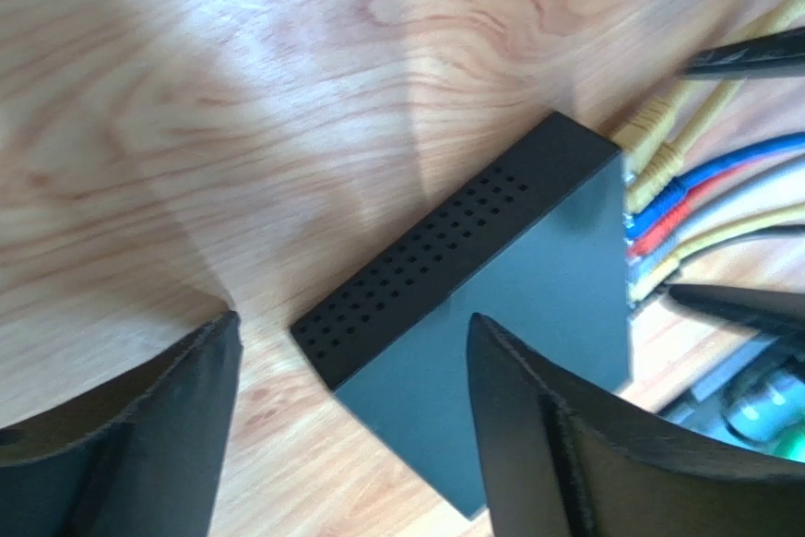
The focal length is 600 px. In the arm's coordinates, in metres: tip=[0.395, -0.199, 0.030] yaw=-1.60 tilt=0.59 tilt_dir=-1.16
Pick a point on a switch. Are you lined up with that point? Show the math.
Switch: at (532, 261)
Where the gripper would land: (317, 287)
Offset right in the image ≈ 0.057 m
Offset up in the image ≈ 0.003 m
Image right, in the arm's axes = (cos(yaw), sin(yaw)) = (cos(-1.60), sin(-1.60)) = (-0.029, -1.000)
Image up, in the arm's axes = (-sin(yaw), cos(yaw)) = (1.000, -0.029)
Move = offset right × image right + offset up × image up = 0.057 × (-0.029, -1.000) + 0.003 × (1.000, -0.029) = (0.001, -0.057) m
Goal = tip + move = (0.395, -0.199) + (0.001, -0.057) = (0.396, -0.256) m
Distance to move = √(0.001² + (-0.057)²) = 0.057 m
Lined up (within 0.02 m)? 0.057 ≥ 0.02, so no
